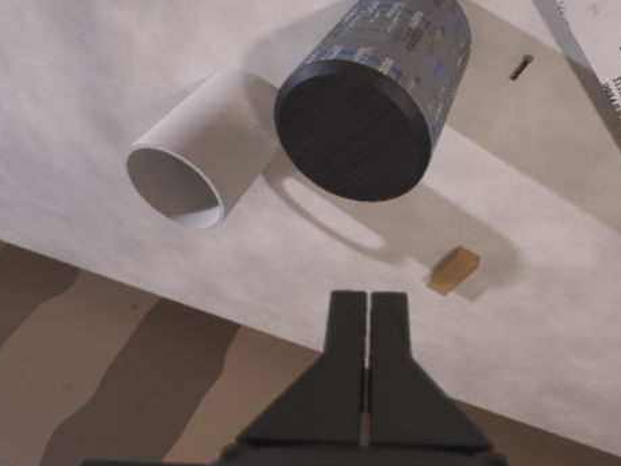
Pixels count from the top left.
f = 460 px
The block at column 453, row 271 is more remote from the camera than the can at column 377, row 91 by 201 mm.
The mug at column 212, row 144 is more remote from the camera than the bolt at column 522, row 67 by 45 mm.
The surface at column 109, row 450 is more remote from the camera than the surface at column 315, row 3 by 343 mm.
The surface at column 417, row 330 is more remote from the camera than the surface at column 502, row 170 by 184 mm.
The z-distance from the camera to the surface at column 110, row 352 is 708 mm.
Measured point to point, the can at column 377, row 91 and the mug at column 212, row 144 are 142 mm apart.
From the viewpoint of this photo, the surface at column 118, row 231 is 592 mm away.
